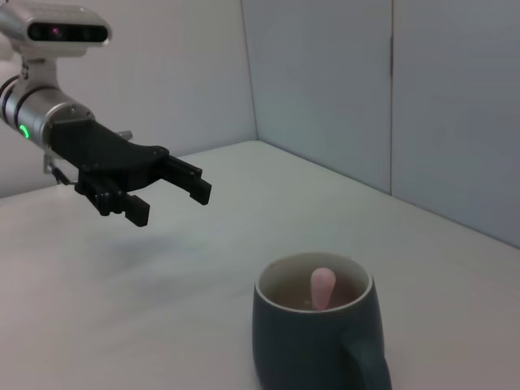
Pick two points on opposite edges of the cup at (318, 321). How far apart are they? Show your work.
True span ≈ 8.6 cm
Edge pixels: (253, 321), (381, 321)
Span in the image = 381 - 253 = 128 px
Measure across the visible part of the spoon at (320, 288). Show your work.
True span ≈ 1.6 cm
Edge pixels: (311, 288), (333, 288)
Span in the image = 333 - 311 = 22 px
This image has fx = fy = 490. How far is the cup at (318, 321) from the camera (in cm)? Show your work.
Depth = focal length × true span / span in the image = 490 × 8.6 / 128 = 32.9 cm
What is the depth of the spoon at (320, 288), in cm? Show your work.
Depth = focal length × true span / span in the image = 490 × 1.6 / 22 = 35.6 cm
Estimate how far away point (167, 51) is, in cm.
87.4
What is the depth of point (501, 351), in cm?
38.2
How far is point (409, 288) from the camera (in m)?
0.468
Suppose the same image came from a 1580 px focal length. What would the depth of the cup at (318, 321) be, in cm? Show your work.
Depth = focal length × true span / span in the image = 1580 × 8.6 / 128 = 106.2 cm
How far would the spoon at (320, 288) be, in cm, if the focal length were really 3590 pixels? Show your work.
Depth = focal length × true span / span in the image = 3590 × 1.6 / 22 = 261.1 cm
